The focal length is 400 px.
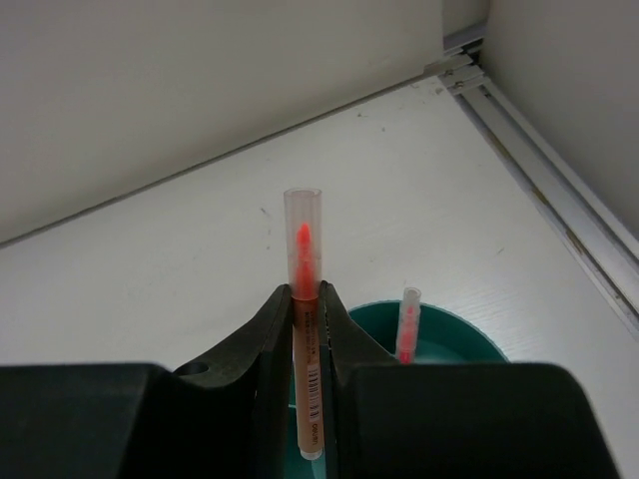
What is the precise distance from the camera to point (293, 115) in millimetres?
538

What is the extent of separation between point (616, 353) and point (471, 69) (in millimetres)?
384

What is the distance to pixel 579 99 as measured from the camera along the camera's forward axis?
15.35 inches

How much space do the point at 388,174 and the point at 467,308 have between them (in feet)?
0.577

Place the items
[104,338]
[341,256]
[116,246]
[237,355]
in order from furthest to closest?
[116,246] → [104,338] → [341,256] → [237,355]

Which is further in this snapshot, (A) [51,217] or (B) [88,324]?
(A) [51,217]

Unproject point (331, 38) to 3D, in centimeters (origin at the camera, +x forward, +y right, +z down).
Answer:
(46.7, 1.2, -24.3)

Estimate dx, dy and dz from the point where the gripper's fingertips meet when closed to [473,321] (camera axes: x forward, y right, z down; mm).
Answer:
(182, 134, 48)

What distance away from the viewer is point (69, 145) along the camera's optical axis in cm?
49.5

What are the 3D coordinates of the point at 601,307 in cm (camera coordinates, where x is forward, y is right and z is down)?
(31.0, 22.2, 5.2)

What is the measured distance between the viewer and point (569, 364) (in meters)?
0.295

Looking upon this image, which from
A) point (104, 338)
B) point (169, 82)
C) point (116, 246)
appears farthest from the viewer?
point (116, 246)

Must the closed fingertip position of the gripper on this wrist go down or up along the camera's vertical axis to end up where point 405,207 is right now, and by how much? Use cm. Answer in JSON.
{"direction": "up", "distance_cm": 5.6}

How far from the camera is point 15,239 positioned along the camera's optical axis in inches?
22.88

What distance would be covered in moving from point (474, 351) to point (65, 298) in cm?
47.0

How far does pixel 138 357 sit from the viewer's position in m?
0.404

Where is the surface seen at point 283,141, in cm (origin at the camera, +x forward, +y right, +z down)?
(52.0, -5.1, -13.3)

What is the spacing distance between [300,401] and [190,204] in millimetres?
409

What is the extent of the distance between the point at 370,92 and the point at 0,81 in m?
0.428

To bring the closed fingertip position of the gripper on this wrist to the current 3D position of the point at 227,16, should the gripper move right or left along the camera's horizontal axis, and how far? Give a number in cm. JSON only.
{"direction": "left", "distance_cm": 9.6}

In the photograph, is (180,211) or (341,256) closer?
(341,256)

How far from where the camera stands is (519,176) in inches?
16.33

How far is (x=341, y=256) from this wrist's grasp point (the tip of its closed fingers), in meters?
0.253

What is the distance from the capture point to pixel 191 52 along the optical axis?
440 mm

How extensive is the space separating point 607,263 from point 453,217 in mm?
137

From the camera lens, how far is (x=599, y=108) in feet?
1.213

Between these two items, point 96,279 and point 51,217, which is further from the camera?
point 51,217
